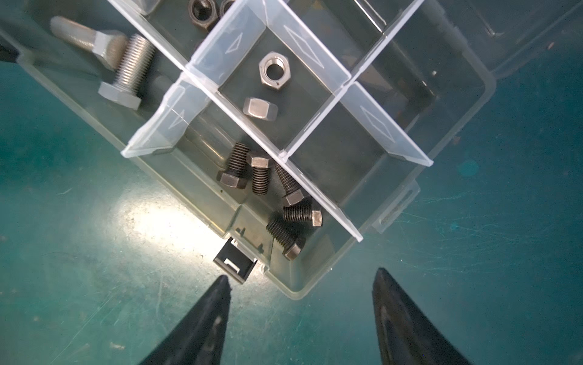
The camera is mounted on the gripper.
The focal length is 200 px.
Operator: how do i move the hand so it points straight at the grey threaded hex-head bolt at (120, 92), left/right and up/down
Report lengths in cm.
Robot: Left 12 cm, up 7 cm.
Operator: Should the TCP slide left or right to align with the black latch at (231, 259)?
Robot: Left.
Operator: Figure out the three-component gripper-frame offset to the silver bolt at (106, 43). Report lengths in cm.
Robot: Left 12 cm, up 10 cm, forward 9 cm.
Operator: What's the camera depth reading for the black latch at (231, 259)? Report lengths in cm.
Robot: 14 cm.
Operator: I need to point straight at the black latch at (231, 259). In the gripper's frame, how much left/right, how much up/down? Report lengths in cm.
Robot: Left 4 cm, down 2 cm.
